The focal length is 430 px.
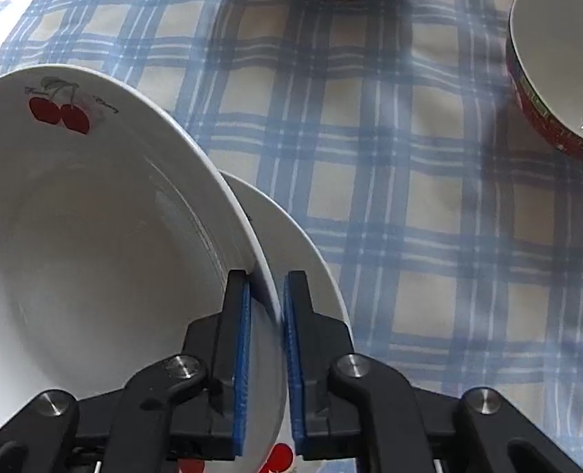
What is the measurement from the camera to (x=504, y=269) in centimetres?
19.2

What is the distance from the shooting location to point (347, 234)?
20.5cm

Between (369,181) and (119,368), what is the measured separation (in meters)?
0.144

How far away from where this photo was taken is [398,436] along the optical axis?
64 mm

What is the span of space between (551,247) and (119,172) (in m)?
0.205

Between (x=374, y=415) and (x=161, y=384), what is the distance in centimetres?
3.9

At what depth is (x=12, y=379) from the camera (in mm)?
162

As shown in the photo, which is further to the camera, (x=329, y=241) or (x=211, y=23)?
(x=211, y=23)

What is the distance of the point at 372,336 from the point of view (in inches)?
7.52

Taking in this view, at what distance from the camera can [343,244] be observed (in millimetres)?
204

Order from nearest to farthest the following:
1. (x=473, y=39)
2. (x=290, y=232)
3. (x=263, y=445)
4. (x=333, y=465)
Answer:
(x=263, y=445), (x=290, y=232), (x=333, y=465), (x=473, y=39)

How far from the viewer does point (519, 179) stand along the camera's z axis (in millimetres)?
201

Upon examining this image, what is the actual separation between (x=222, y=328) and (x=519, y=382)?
0.162m

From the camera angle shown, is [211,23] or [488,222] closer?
[488,222]

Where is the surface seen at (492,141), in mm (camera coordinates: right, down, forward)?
(108, -48, 207)

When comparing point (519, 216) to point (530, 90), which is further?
point (519, 216)

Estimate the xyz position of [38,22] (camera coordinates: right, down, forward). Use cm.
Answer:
(-19.7, -16.1, 25.8)

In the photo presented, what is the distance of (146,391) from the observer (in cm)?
7.3

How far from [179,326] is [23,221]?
0.088 meters

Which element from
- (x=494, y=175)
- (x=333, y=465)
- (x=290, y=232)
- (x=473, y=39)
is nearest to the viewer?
(x=290, y=232)

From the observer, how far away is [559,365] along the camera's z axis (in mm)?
179

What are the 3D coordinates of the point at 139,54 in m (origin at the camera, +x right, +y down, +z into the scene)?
(-0.096, -0.114, 0.239)

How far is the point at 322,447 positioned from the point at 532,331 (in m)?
0.160
